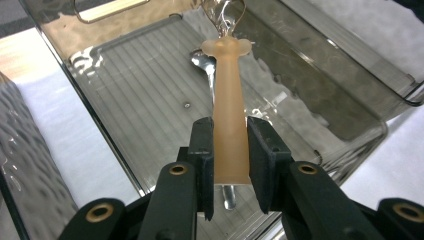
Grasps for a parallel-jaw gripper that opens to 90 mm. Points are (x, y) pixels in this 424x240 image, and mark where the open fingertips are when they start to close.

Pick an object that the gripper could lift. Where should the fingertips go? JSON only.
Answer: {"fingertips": [[216, 216], [237, 187]]}

